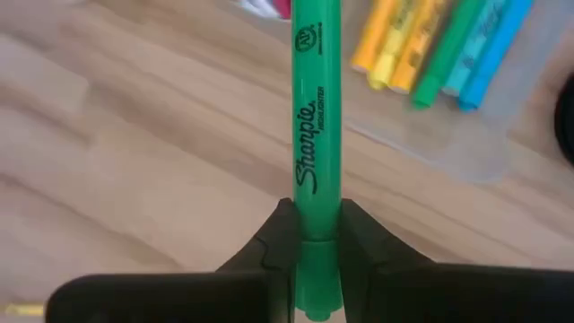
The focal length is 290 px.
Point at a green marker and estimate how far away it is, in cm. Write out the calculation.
Position in the image: (314, 129)
Endpoints: (293, 160), (340, 160)
Span in pixels = 340 - 293 = 47 px
Physical span: about 1.5 cm
Depth = focal length * physical span / span in pixels = 290 * 1.5 / 47 = 9.3 cm
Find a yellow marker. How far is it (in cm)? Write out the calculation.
Position in the image: (378, 23)
Endpoints: (364, 29), (385, 38)
Span in pixels = sqrt((385 - 364)^2 + (38 - 29)^2) = 23 px
Physical span: about 1.8 cm
Depth = focal length * physical span / span in pixels = 290 * 1.8 / 23 = 22.7 cm
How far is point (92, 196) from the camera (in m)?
0.31
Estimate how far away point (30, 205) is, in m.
0.32
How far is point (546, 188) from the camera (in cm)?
25.5
